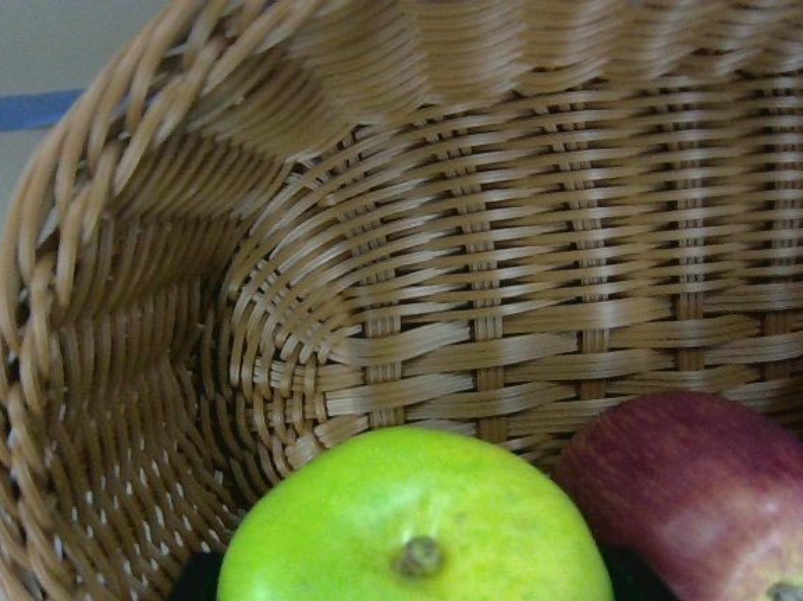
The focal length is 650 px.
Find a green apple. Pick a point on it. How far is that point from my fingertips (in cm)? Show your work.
Where the fingertips would meet: at (408, 566), depth ≈ 16.0 cm
Green apple: at (418, 548), depth ≈ 12.4 cm
Ahead = object depth - fingertip depth = 12.4 - 16.0 = -3.6 cm
Right of the fingertips ≈ -0.1 cm
Down from the fingertips ≈ -1.6 cm
Total distance = √(ahead² + right² + down²) = √((-3.6)² + (-0.1)² + (-1.6)²) = 3.9 cm
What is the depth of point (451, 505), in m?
0.13
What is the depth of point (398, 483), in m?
0.13
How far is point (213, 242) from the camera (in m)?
0.18
